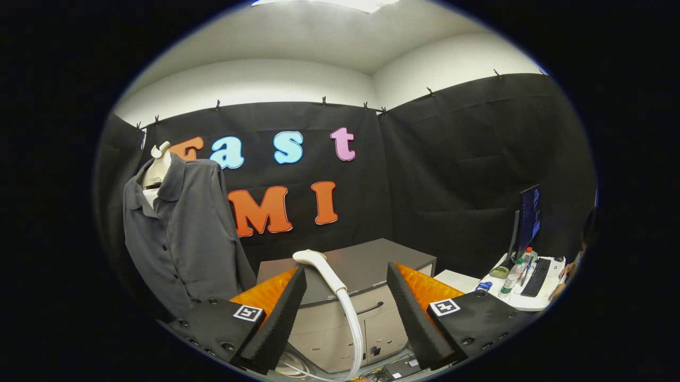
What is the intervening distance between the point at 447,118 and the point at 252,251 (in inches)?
64.03

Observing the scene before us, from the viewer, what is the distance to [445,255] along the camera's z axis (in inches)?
39.10

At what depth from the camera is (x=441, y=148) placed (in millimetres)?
1008

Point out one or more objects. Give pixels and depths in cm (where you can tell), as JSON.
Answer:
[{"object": "white mannequin torso", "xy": [158, 168]}, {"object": "white desk", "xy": [526, 301]}, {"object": "grey cabinet", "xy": [371, 260], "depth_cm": 50.4}, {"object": "grey button shirt", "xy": [180, 228]}, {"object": "monitor", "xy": [528, 217]}]

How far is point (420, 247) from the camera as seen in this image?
3.846 feet

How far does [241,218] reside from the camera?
2.981ft

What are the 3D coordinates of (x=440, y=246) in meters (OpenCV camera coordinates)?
(0.665, 0.389, 1.031)

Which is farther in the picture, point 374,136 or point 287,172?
point 374,136

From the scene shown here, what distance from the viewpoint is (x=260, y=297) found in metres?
0.086

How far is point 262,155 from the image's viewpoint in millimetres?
978

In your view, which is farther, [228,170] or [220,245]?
[228,170]

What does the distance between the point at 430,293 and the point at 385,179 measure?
138.1 centimetres

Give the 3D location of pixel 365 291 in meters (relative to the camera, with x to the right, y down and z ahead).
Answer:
(0.049, 0.257, 0.359)

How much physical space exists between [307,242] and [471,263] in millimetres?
1114

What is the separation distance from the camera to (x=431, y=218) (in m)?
1.100

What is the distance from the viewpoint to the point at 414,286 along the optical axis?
0.324ft

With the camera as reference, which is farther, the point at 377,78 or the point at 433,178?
the point at 377,78

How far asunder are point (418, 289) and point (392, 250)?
0.504 m
